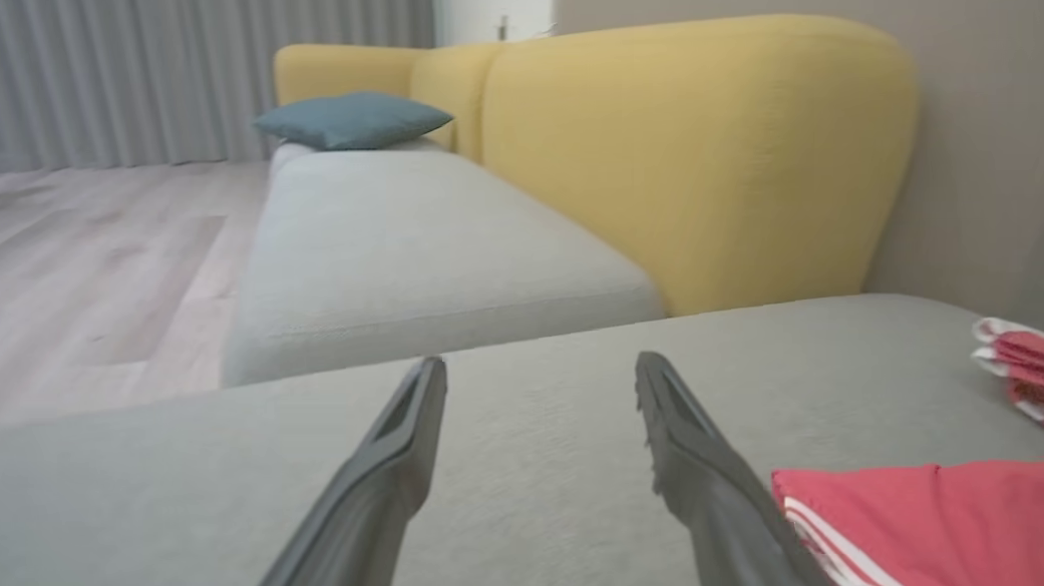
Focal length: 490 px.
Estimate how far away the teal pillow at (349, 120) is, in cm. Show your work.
Real span ≈ 63.5 cm
Edge pixels: (256, 120), (449, 120)
Span in the image = 449 − 256 = 193 px
Distance = focal length × real span / span in the image = 490 × 63.5 / 193 = 161.2 cm
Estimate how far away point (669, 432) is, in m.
0.083
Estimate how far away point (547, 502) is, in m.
0.260
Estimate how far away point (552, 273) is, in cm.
65.1
